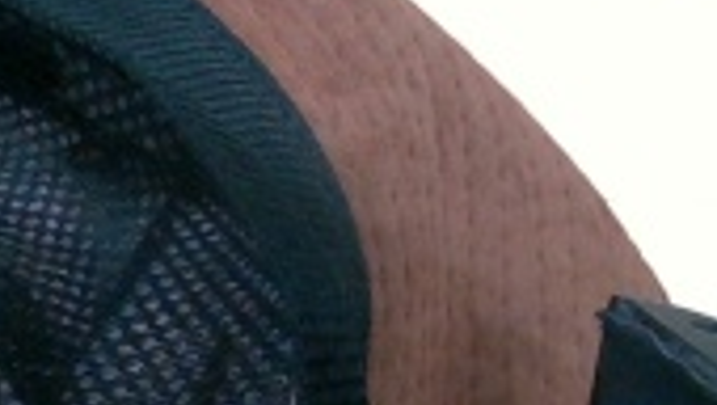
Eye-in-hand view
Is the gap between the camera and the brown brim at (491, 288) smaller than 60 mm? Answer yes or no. No
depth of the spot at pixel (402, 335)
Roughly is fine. Approx. 118 mm
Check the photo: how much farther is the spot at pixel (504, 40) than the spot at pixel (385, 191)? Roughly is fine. Approx. 81 mm
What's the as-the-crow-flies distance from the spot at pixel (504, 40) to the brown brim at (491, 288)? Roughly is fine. Approx. 100 mm
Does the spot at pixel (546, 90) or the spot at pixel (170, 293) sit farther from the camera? The spot at pixel (546, 90)
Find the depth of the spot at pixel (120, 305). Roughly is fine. Approx. 126 mm
